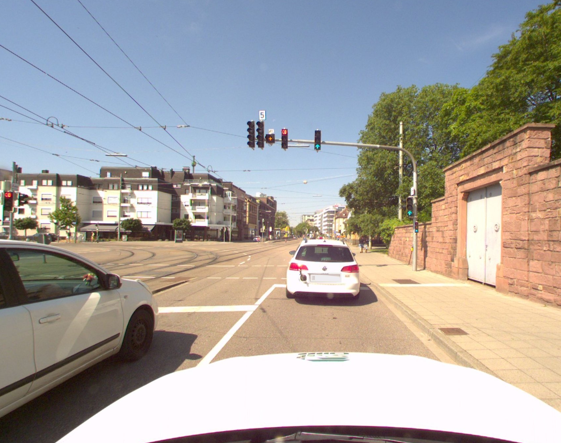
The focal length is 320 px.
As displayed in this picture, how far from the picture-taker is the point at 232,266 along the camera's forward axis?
16357 mm

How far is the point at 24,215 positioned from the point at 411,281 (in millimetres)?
76875

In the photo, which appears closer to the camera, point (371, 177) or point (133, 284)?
point (133, 284)

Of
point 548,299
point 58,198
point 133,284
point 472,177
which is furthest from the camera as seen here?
point 58,198

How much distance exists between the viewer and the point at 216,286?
969cm

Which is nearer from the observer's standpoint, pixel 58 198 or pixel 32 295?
pixel 32 295

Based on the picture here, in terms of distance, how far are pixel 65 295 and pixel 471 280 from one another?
1038 centimetres

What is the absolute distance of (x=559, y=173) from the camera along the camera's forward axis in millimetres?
5572

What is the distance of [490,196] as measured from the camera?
8559mm

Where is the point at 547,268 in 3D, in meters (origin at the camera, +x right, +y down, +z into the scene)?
(5.42, 0.93, 5.84)

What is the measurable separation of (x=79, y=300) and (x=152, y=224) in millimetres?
66672

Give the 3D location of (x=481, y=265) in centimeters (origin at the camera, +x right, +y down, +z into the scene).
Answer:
(607, 132, 896)

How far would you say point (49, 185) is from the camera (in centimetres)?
6663

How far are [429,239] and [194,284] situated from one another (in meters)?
9.51

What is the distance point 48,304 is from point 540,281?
800cm

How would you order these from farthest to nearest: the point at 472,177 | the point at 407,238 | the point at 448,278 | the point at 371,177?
the point at 371,177, the point at 407,238, the point at 448,278, the point at 472,177

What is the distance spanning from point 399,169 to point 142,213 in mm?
58054

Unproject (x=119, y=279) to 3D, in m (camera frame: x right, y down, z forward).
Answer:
(-1.73, 0.63, 3.74)

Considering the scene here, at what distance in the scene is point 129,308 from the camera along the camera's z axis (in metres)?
3.94

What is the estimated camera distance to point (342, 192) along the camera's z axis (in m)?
26.9

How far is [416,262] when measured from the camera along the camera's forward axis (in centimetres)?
1322

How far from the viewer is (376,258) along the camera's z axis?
65.7 ft

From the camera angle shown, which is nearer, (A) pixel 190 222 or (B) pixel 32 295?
(B) pixel 32 295
